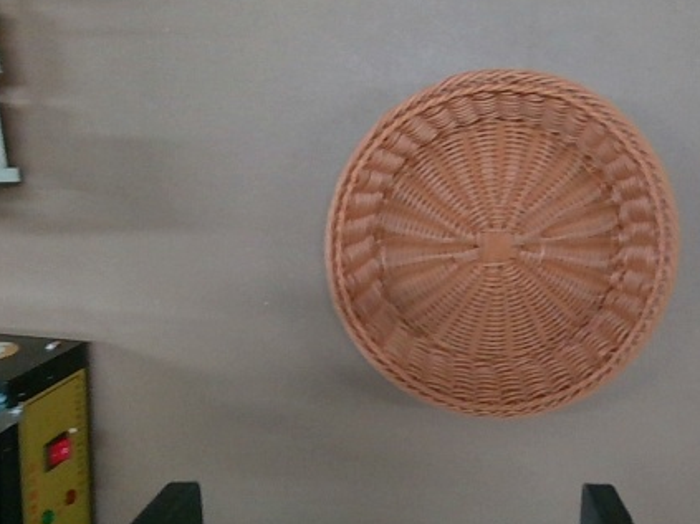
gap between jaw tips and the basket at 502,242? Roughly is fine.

43 cm

